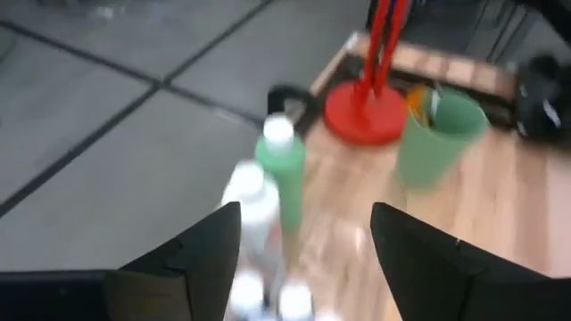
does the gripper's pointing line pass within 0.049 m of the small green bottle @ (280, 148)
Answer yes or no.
yes
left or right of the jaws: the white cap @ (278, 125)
left
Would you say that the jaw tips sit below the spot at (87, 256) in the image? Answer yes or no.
No.
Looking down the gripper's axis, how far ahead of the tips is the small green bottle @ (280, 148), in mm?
Still 161 mm.
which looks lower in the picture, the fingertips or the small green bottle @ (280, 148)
The fingertips are lower in the picture.
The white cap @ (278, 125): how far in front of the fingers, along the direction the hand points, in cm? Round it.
17 cm ahead.
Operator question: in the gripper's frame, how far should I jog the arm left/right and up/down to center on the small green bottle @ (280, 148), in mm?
You'd move 17 mm left and 23 mm down.
